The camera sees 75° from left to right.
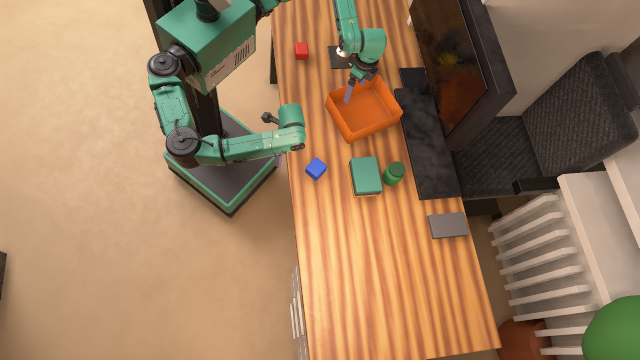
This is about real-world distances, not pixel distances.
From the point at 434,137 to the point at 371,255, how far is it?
56.3 centimetres

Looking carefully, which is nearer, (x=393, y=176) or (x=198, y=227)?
(x=393, y=176)

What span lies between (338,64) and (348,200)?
2.020 ft

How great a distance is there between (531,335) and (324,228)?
119.2 cm

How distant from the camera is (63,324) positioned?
193.8 cm

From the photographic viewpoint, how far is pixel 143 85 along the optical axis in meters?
2.48

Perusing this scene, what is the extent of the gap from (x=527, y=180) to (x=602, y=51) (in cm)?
58.6

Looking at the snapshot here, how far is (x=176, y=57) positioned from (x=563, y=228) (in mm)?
1690

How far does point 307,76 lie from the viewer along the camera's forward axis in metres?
1.76

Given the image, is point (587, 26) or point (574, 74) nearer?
point (587, 26)

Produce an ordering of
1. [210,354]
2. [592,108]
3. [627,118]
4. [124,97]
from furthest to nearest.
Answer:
1. [124,97]
2. [210,354]
3. [592,108]
4. [627,118]

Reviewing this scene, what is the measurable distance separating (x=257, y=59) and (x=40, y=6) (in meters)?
1.37

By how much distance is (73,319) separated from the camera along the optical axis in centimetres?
195.1

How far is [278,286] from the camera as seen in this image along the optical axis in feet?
6.99

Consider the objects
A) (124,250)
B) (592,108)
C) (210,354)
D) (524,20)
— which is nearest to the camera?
(524,20)

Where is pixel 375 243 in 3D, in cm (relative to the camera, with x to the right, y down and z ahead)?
(20.1, 23.0, 151.3)

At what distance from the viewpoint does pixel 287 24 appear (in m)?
1.85

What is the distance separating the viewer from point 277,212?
228.2 cm

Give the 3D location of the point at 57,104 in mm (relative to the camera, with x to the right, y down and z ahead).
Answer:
(-1479, -425, 2357)

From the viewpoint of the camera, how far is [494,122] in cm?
207.7

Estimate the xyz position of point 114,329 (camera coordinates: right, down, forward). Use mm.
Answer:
(-961, 699, 1957)

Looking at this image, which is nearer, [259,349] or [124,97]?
[259,349]

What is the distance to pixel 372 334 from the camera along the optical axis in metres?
1.39
